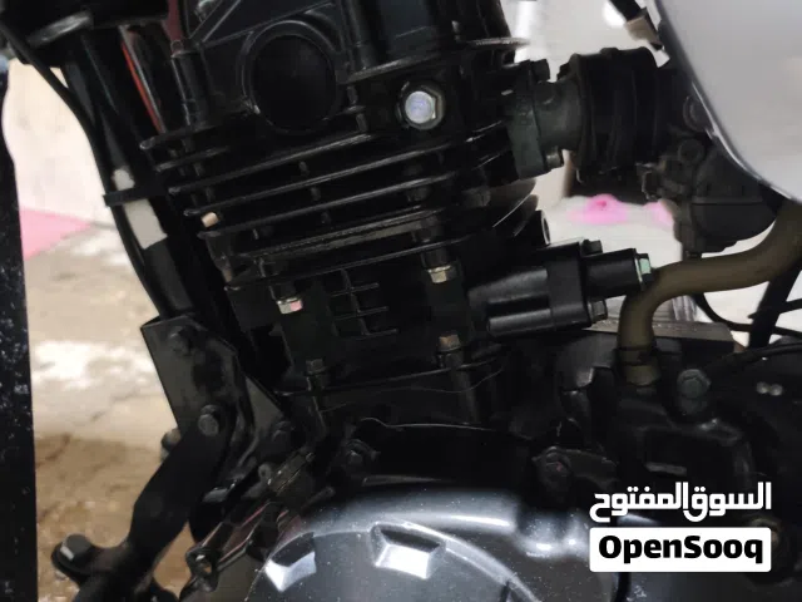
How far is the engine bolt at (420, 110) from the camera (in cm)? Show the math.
Endpoints: (422, 86), (422, 129)
Actual size: about 2.1 cm
Size in the image = 129 - 86 = 43 px
Focal length: about 710 px
Depth = focal length * actual size / size in the image = 710 * 2.1 / 43 = 34.7 cm
